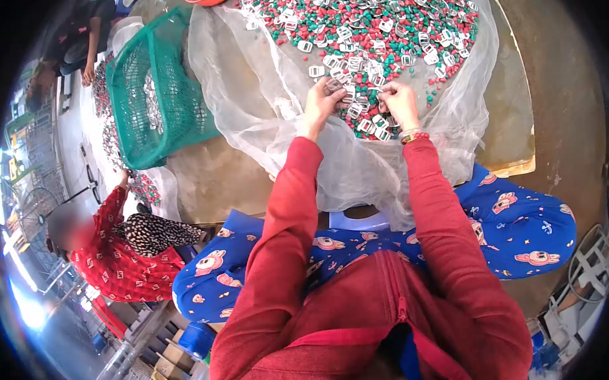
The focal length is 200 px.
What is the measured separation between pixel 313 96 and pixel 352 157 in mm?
182

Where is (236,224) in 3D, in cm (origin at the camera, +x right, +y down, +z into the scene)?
(-14.2, 7.2, 40.2)

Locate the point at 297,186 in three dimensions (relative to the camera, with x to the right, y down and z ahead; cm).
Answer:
(-1.2, -0.6, 34.4)

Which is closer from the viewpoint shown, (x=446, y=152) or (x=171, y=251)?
(x=446, y=152)

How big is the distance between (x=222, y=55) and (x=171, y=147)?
13.07 inches

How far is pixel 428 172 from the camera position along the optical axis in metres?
0.302

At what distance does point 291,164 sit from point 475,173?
378mm

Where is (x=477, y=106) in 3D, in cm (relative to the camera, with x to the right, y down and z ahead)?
(44.0, -21.7, 34.8)

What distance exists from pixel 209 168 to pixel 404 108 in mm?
623

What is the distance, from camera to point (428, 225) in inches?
11.31

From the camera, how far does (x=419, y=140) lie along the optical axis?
0.318 m

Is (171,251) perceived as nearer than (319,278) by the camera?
No

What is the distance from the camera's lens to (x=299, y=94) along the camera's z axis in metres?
0.474

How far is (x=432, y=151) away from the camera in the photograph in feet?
1.008

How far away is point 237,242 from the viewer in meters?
0.366

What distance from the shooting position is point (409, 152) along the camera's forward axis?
335 mm

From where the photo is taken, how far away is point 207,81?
0.443 metres

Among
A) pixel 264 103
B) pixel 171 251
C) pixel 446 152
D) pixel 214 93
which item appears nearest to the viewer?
pixel 446 152

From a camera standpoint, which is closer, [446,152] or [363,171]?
[446,152]

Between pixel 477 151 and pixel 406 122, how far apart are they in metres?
0.300

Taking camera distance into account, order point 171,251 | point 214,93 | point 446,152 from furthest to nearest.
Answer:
point 171,251 → point 214,93 → point 446,152

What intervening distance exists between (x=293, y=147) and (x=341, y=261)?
0.244 meters

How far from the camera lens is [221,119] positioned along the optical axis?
1.377 feet
